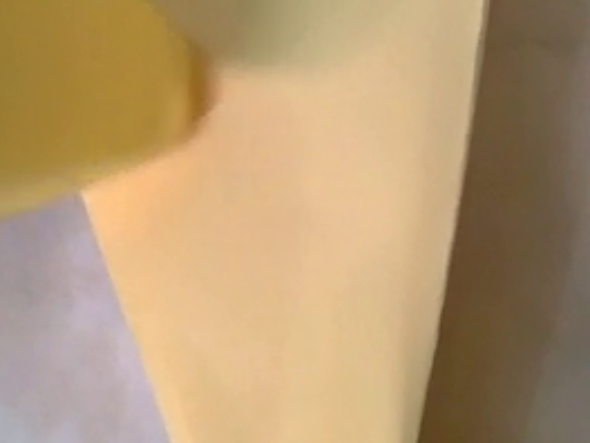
Prompt: What distance separates pixel [427, 336] from the camera? (in m) Just the number.
Response: 0.093

Prompt: Say the depth of pixel [506, 86]. (in m) Just the number.
Response: 0.086

Prompt: is the camera less than 0.079 meters away from pixel [329, 303]
True or false?
Response: False

Prompt: I need to know if pixel [146, 338] is closer than 0.073 meters to the camera. True or false?
Response: False

Prompt: how far away is pixel [461, 350] from the camera in this shot
(in m) Just the number.
Response: 0.091

